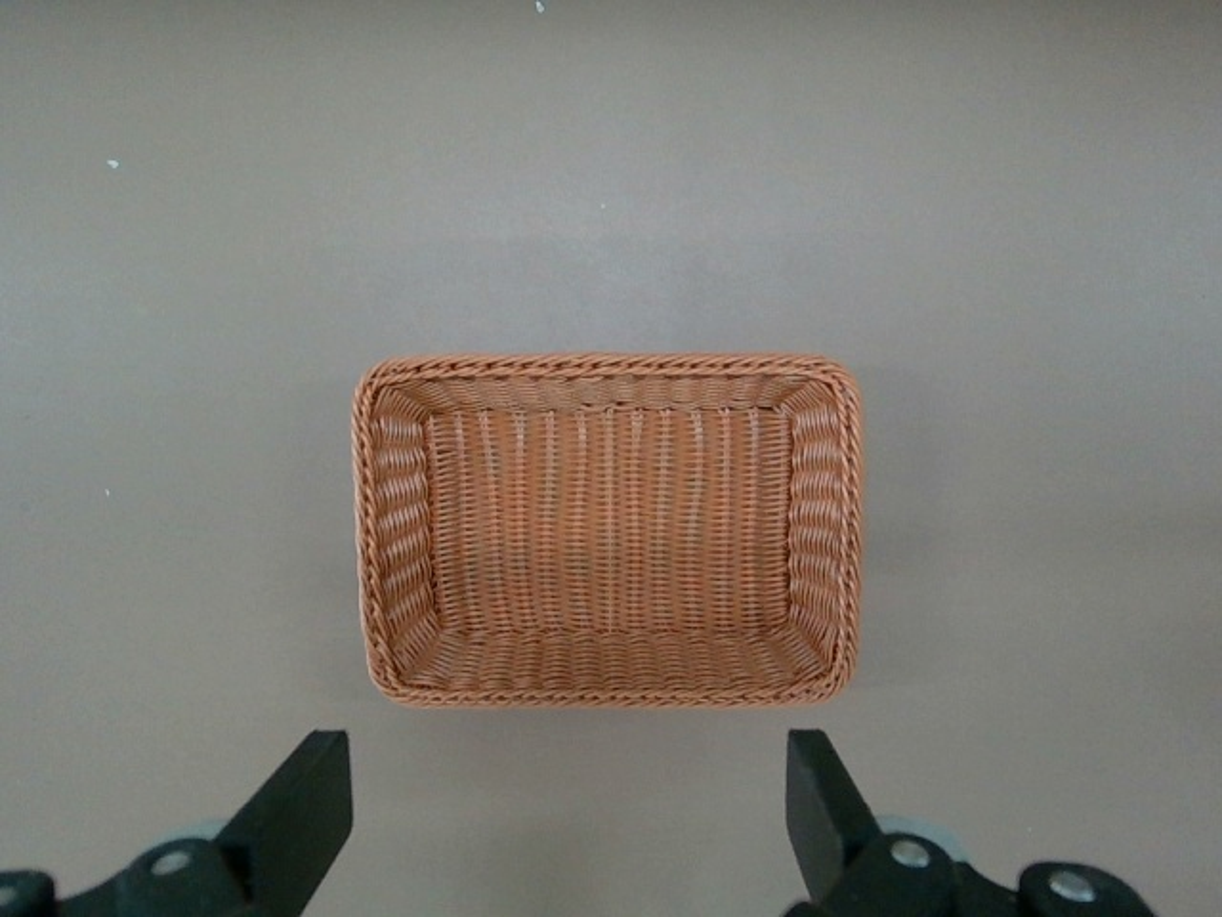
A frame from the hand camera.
> Is the brown basket small enough across to fit a 11 cm opening? Yes or no?
no
> At what distance from the camera does the brown basket appear? Report lengths in centimetres. Number only.
56.1
> What's the real length of the brown basket, longest dimension? Report lengths in centimetres. Number only.
33.9
